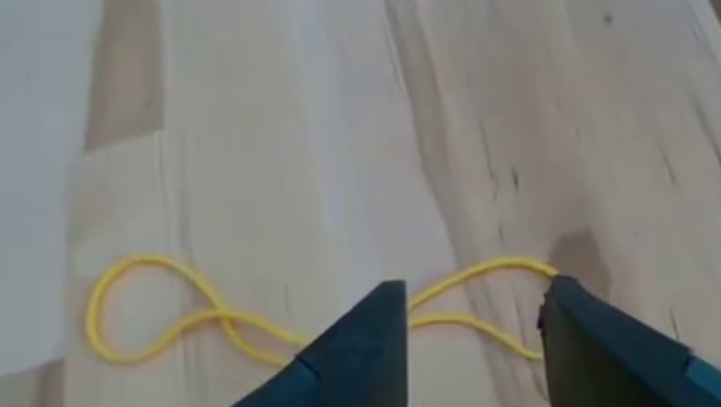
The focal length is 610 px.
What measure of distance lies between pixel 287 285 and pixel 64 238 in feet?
0.270

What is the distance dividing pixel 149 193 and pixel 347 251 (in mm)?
73

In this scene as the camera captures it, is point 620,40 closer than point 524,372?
No

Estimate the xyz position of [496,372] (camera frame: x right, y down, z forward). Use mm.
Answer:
(36, 44, 159)

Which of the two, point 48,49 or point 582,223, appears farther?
point 48,49

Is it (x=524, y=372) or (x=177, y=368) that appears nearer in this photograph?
(x=524, y=372)

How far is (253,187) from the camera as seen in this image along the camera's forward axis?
19.9 centimetres

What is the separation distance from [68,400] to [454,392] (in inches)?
4.57

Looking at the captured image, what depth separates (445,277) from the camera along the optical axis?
0.562ft

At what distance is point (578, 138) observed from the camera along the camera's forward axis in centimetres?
17.4

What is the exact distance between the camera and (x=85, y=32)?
9.63 inches

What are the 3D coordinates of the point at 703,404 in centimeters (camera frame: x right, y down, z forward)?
(3.5, 2.1, 5.9)

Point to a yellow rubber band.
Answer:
[219,313]

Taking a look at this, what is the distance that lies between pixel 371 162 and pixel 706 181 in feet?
0.318

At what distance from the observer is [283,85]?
0.689 ft

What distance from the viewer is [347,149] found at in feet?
0.639

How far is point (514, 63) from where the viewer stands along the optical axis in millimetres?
189

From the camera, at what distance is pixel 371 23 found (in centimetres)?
20.9
